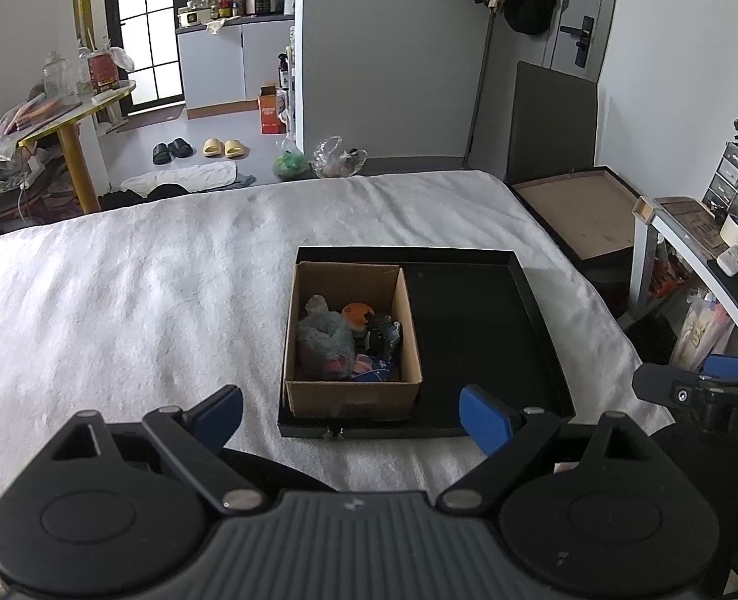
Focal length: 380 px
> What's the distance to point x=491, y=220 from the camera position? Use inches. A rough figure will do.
30 inches from the camera.
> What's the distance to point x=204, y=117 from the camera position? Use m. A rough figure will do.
2.29 metres or so.
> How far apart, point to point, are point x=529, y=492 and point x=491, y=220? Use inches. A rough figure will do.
That's roughly 30 inches.
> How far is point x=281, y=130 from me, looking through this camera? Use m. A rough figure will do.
Its depth is about 2.01 metres.
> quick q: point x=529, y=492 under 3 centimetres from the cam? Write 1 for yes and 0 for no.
0
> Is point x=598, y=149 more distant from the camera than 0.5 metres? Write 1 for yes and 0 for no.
1
